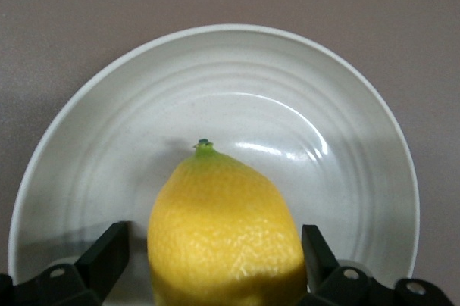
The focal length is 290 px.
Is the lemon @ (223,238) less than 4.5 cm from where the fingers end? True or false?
false
